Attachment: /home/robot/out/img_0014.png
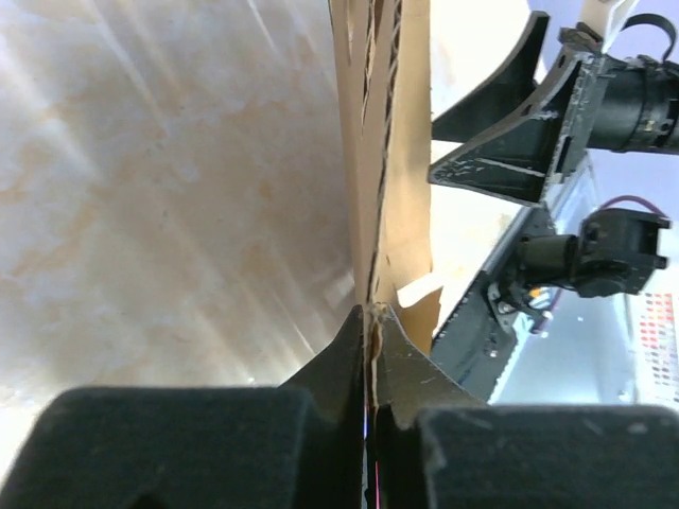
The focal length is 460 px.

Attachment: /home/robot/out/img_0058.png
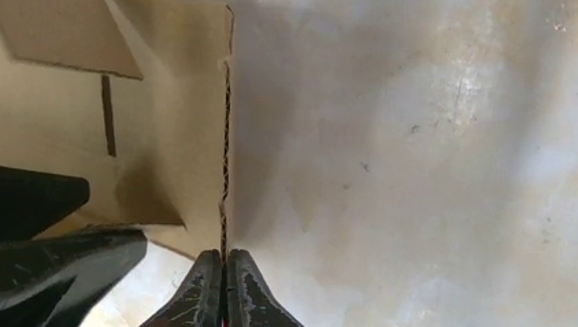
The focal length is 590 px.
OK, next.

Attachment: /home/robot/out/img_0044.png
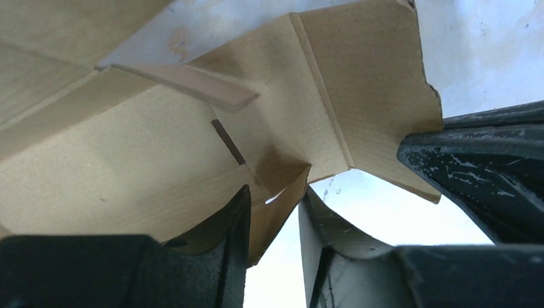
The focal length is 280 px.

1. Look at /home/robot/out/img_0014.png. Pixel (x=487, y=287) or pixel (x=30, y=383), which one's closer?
pixel (x=30, y=383)
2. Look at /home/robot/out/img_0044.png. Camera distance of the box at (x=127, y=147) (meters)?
0.156 metres
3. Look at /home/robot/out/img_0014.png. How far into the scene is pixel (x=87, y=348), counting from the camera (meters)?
0.239 metres
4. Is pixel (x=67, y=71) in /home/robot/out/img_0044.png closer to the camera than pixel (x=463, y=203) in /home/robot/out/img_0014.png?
yep
